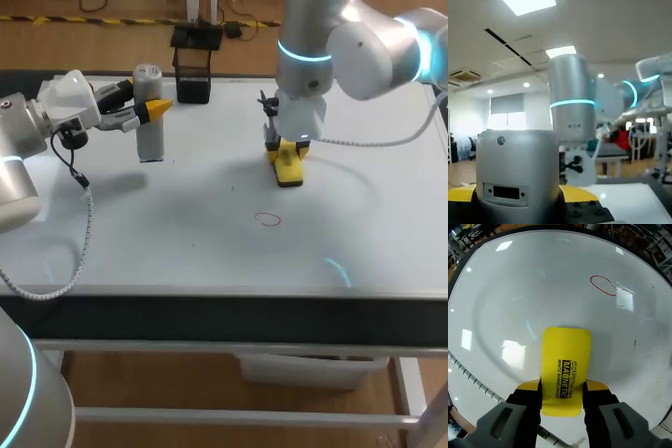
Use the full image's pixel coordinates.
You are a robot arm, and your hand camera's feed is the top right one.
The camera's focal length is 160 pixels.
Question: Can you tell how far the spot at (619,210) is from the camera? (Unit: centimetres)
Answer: 38.5 cm.

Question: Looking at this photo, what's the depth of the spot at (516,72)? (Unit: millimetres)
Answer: 4205 mm.

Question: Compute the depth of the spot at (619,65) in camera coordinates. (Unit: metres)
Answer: 3.891 m.

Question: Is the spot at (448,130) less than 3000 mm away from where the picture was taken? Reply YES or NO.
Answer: NO.

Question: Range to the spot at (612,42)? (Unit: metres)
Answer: 2.885 m.

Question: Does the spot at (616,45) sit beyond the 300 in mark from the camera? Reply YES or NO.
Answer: NO.

